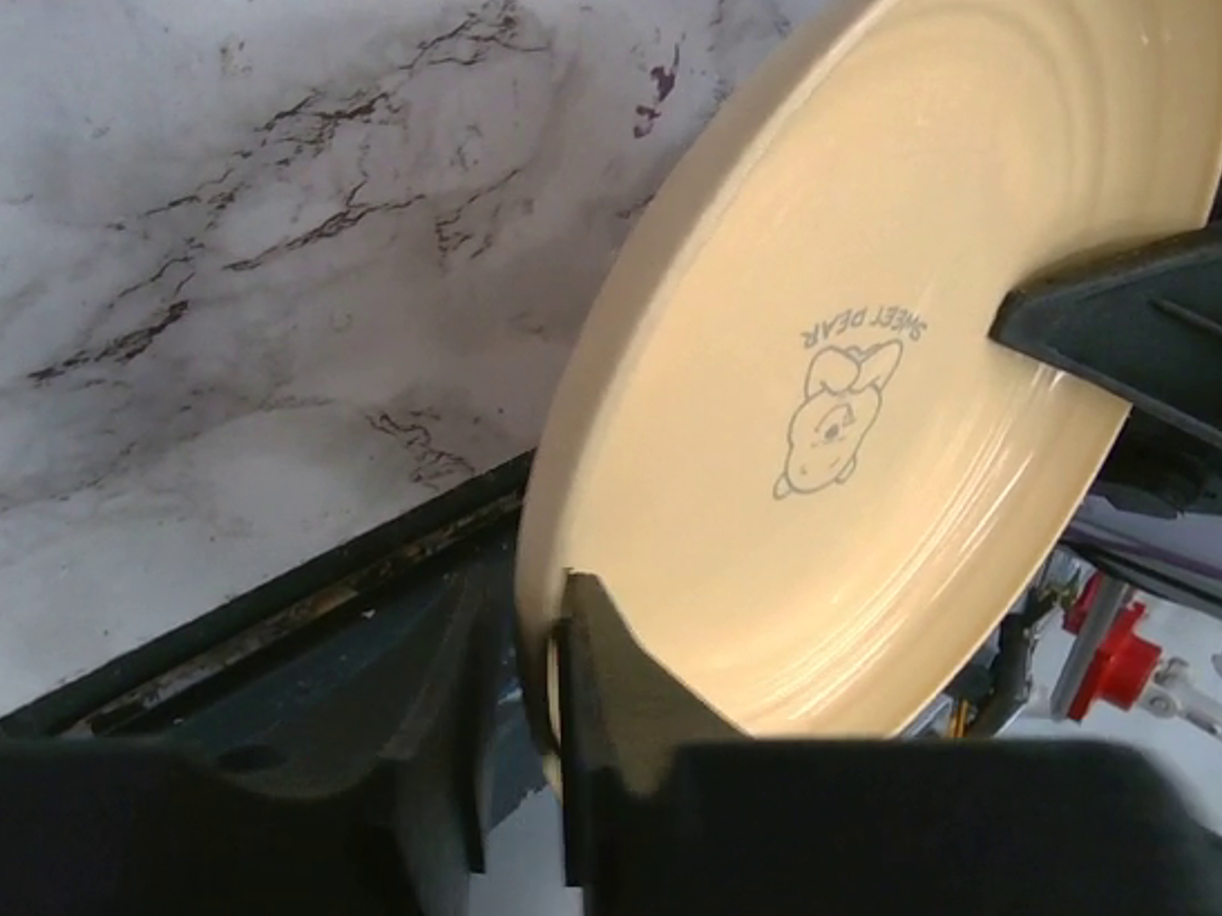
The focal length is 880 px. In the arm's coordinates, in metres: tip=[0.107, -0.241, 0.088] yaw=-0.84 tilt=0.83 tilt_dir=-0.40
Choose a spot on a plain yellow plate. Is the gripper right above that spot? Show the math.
Plain yellow plate: pixel (812, 481)
Where the gripper would land: (292, 433)
Error right in the picture ≈ 0.079 m
Error up in the picture ≈ -0.009 m
Picture right, in the arm's axes = (cos(yaw), sin(yaw)) = (cos(-0.84), sin(-0.84)) = (0.667, -0.745)
Picture up, in the arm's axes = (-sin(yaw), cos(yaw)) = (0.745, 0.667)
Move = error right * picture right + error up * picture up = 0.079 * (0.667, -0.745) + (-0.009) * (0.745, 0.667) = (0.046, -0.065) m
Goal = tip + move = (0.107, -0.241) + (0.046, -0.065) = (0.153, -0.306) m
Distance to move = sqrt(0.046^2 + (-0.065)^2) = 0.080 m
Lined up (within 0.02 m)? 0.080 >= 0.02, so no
